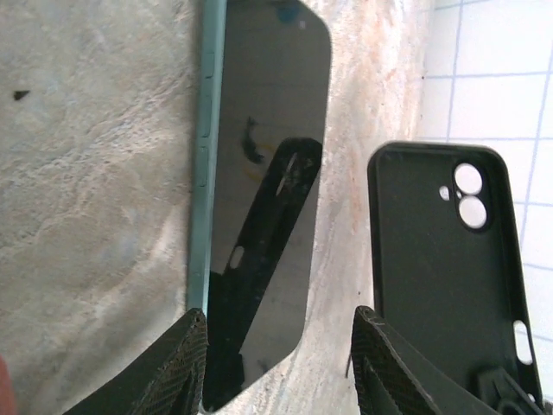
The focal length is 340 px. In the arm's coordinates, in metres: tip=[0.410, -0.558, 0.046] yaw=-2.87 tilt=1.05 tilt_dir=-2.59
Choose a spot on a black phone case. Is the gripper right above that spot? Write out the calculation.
Black phone case: pixel (450, 284)
Spot straight below the gripper: (207, 301)
Gap right in the picture ≈ 0.100 m
Gap up in the picture ≈ -0.021 m, after correcting for the viewing angle (in raw pixels, the point is above the landing spot)
Picture right, in the arm's axes = (cos(yaw), sin(yaw)) = (cos(-2.87), sin(-2.87)) = (-0.963, -0.268)
Picture up, in the arm's axes = (-sin(yaw), cos(yaw)) = (0.268, -0.963)
Move = gap right · picture right + gap up · picture up = 0.100 · (-0.963, -0.268) + (-0.021) · (0.268, -0.963) = (-0.102, -0.007) m
New position = tip + move = (0.410, -0.558) + (-0.102, -0.007) = (0.308, -0.565) m
Distance to move = √((-0.102)² + (-0.007)²) = 0.102 m
Lined up (within 0.02 m)? 0.102 ≥ 0.02, so no
